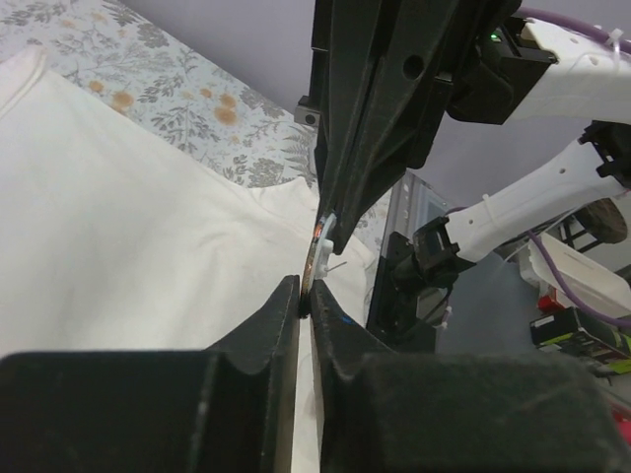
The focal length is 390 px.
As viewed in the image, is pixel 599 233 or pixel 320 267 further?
pixel 599 233

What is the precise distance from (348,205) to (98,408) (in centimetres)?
13.4

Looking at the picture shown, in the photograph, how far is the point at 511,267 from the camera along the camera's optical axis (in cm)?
85.7

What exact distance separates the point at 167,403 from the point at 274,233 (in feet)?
1.773

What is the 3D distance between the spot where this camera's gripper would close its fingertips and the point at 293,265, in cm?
41.3

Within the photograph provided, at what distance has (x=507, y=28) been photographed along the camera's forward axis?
0.274 metres

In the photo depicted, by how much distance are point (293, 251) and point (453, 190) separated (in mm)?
464

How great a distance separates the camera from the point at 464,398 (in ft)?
0.103

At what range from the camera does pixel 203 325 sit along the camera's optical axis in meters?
0.456

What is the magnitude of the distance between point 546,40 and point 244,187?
1.384 ft

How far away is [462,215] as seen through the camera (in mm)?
527

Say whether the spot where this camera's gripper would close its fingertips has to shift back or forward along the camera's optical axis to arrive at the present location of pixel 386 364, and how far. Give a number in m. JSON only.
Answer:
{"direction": "back", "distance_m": 0.113}

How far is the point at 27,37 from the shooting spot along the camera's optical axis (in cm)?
54.4

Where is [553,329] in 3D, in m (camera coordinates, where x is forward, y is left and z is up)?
(0.723, -0.465, -0.169)

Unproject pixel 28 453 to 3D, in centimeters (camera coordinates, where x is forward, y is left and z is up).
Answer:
(2.9, 2.1, -1.6)

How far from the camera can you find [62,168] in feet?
1.539

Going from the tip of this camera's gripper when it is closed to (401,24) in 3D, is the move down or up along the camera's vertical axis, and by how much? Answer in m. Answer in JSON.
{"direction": "up", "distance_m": 0.103}

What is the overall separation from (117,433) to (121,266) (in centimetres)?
46.1

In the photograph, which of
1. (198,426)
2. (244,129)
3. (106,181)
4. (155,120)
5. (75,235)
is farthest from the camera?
(244,129)

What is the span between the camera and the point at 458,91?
264mm

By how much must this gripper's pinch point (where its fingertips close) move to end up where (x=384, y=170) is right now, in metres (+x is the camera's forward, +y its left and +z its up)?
(0.047, -0.040, 0.053)

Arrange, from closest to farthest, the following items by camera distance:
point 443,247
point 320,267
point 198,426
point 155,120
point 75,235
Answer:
point 198,426 < point 320,267 < point 75,235 < point 443,247 < point 155,120

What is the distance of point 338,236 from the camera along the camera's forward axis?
158mm

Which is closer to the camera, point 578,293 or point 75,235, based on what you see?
point 75,235

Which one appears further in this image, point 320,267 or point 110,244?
point 110,244

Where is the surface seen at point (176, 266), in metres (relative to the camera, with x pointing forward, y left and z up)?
(0.477, 0.162, -0.033)

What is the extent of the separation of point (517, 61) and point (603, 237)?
1.684 meters
